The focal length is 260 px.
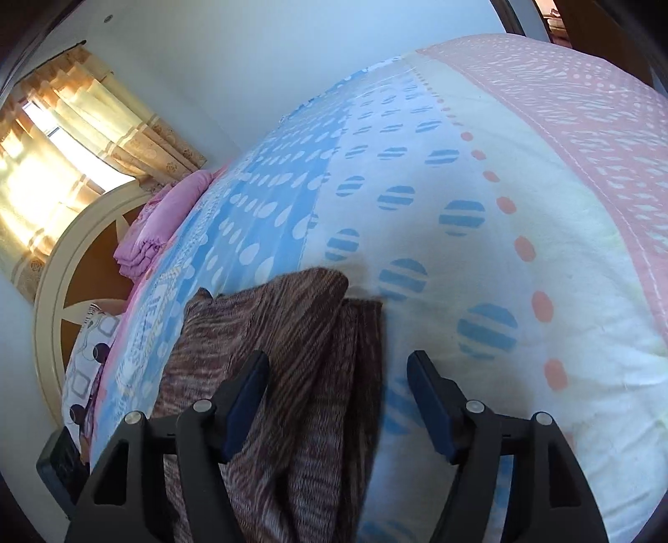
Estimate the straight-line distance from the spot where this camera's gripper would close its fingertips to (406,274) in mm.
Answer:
61

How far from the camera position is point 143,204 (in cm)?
115.1

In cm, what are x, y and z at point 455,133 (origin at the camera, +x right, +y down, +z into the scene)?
(10.9, -14.3, 18.8)

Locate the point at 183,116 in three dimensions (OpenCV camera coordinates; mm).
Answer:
(-1267, -1408, 1470)

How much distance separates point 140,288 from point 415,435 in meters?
0.99

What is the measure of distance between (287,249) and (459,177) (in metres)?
0.16

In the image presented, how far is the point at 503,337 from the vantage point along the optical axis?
0.308 ft

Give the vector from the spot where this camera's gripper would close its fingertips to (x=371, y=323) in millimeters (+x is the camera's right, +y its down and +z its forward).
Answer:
(17, -18, 1)

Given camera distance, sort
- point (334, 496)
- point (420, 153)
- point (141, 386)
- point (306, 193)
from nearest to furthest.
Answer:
point (334, 496) → point (420, 153) → point (306, 193) → point (141, 386)

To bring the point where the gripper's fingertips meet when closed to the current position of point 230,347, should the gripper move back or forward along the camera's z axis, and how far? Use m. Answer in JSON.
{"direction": "forward", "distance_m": 0.029}

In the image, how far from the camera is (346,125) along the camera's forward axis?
35.8 cm

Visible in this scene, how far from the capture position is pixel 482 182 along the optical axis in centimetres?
14.2

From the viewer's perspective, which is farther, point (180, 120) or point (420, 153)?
point (180, 120)

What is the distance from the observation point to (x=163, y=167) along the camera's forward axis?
122.2 cm

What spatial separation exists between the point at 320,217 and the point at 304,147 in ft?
0.87

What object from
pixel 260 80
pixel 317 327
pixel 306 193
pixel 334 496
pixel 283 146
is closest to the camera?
pixel 334 496

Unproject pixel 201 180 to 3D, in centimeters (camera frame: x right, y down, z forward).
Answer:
(-69.9, -55.3, 110.4)

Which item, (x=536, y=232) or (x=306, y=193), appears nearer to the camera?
(x=536, y=232)

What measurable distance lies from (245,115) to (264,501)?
2.38 meters

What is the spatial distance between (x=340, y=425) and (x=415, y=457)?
0.04 metres

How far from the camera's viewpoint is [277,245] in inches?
9.68

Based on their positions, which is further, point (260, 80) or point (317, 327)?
point (260, 80)

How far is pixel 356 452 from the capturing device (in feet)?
0.32

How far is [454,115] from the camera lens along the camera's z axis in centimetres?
20.6

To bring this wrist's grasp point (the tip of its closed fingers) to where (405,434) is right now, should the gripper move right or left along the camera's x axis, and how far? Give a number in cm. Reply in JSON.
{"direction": "right", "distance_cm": 2.9}

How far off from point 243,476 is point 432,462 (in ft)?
0.29

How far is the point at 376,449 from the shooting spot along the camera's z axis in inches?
3.93
